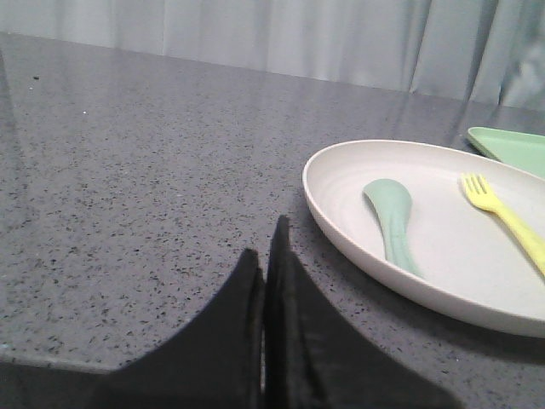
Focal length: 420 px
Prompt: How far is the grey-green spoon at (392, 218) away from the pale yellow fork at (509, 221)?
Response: 9.5 centimeters

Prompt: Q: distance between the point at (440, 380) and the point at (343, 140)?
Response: 31.2 centimeters

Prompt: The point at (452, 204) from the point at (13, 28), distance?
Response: 76.8 centimeters

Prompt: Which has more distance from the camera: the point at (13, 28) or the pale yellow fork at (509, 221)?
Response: The point at (13, 28)

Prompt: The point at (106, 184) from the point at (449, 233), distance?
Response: 25.4 centimeters

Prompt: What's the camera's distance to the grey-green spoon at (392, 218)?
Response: 30.3 centimeters

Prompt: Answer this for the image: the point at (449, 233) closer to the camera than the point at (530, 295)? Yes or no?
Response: No

